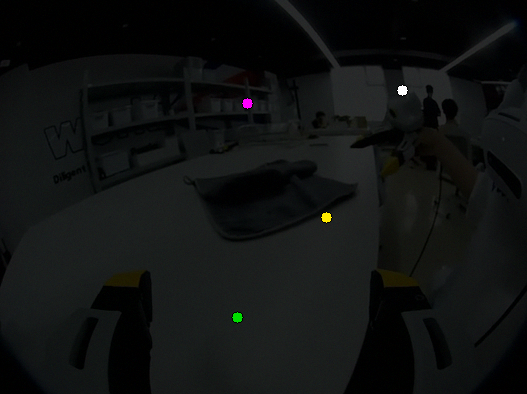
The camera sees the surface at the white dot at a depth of 12.5 feet.
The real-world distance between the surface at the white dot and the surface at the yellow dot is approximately 20.4 feet.
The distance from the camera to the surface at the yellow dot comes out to 1.0 feet.
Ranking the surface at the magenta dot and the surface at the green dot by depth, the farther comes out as the surface at the magenta dot.
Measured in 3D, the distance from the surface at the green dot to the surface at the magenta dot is 12.4 feet.
